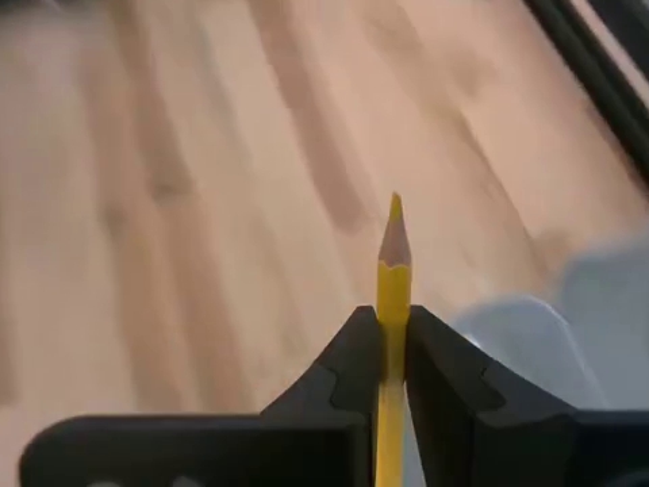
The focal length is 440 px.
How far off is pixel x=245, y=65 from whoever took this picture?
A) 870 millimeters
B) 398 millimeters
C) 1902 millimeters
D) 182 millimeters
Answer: B
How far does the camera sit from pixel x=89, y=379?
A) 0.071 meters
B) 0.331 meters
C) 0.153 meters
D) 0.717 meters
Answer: B
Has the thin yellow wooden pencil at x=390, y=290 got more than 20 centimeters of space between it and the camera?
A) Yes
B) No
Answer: B
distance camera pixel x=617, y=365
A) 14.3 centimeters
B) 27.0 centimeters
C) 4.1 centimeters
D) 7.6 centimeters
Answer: B
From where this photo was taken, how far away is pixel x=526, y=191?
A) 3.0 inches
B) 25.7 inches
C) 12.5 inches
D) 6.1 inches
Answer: C
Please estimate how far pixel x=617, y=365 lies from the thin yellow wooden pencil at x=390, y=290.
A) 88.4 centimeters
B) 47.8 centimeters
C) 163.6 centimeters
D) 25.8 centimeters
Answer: D
